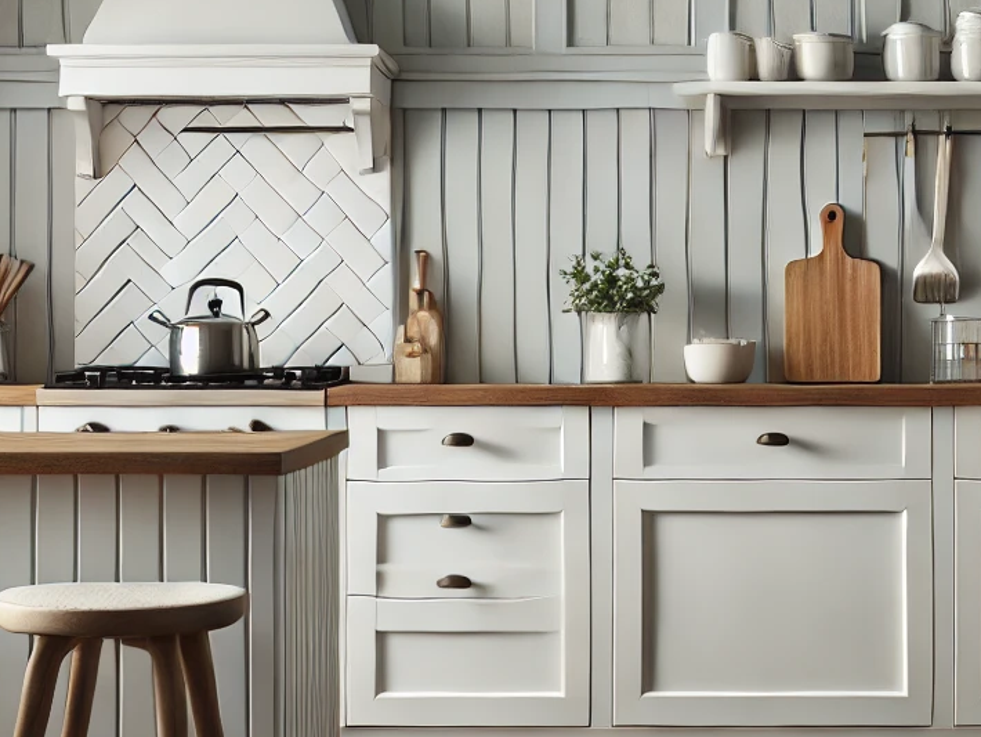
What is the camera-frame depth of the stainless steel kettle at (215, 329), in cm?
362.9
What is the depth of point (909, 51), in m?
3.824
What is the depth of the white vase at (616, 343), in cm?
379.9
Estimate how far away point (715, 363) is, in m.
3.730
